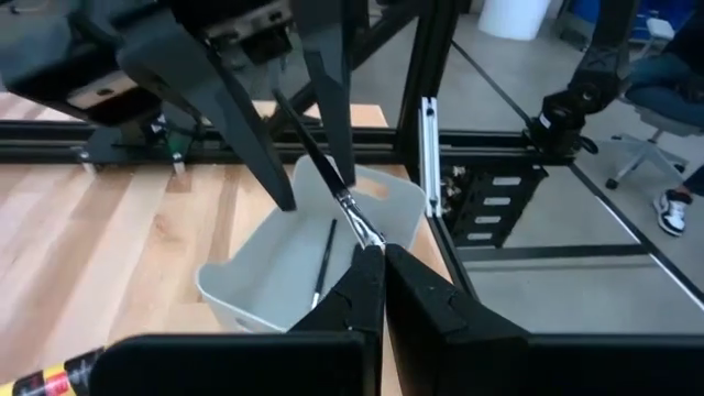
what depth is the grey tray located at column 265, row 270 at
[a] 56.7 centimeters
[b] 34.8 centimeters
b

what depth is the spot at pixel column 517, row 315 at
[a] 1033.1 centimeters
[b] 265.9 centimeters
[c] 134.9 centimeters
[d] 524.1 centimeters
c

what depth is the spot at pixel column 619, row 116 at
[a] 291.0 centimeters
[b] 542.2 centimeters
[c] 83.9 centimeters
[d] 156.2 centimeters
a

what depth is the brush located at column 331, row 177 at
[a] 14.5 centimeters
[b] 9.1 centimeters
a

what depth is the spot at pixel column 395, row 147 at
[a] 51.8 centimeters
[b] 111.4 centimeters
a

